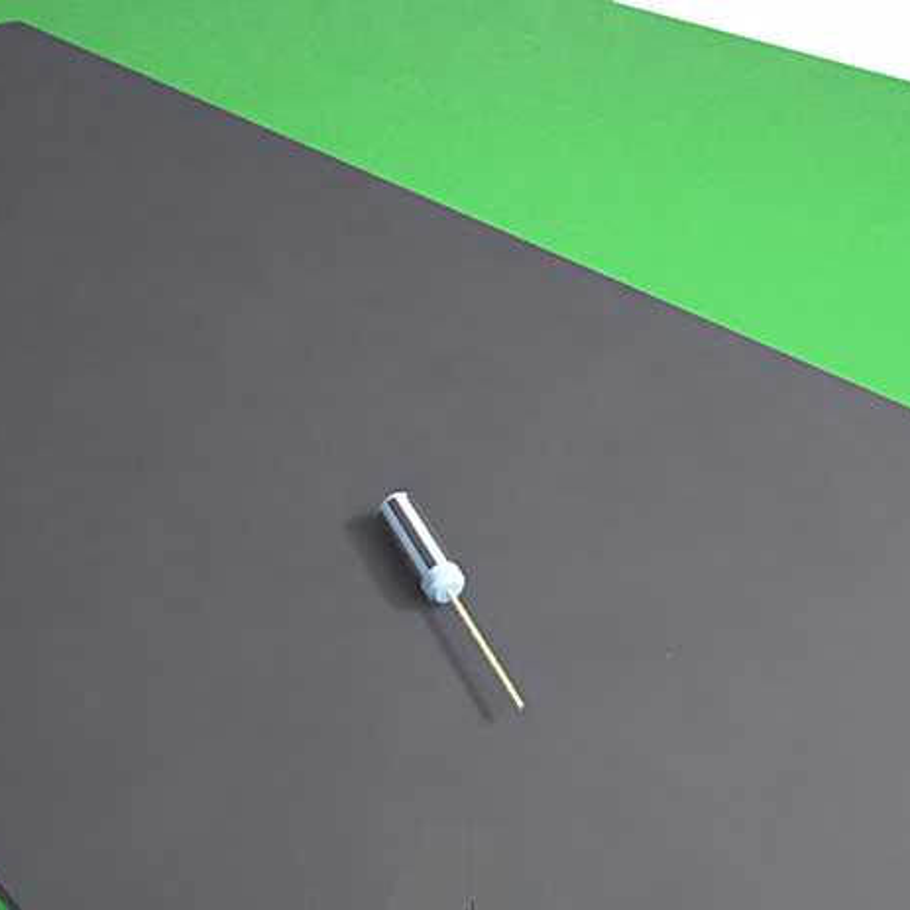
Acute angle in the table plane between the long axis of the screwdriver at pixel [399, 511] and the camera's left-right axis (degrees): 63
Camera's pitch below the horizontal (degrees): 40
